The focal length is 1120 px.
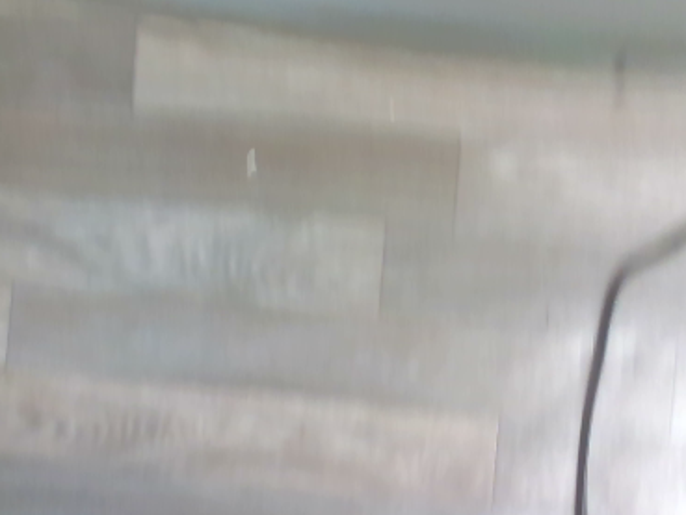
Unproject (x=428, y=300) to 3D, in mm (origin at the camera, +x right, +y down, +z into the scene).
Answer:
(64, 32, 844)

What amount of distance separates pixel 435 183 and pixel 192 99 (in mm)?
193

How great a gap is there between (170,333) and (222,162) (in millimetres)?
135

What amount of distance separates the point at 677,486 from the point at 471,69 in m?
0.34

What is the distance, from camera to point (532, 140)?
2.755ft

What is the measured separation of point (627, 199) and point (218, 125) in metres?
0.31

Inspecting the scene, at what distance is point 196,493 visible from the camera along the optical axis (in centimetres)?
85.0

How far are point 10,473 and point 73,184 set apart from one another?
0.22m

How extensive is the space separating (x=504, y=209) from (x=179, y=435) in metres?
0.30

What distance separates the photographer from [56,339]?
0.85 meters

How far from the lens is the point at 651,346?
84.4cm

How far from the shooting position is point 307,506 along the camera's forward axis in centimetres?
84.9

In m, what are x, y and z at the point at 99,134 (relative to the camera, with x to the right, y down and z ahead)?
(-0.184, -0.093, 0.842)

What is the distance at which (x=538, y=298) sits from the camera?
843mm

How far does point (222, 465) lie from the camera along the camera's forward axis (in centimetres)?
84.9

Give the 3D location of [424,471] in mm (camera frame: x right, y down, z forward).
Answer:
(60, 159, 848)

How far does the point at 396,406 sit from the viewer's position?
33.33 inches

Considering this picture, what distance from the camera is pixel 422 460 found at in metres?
0.85
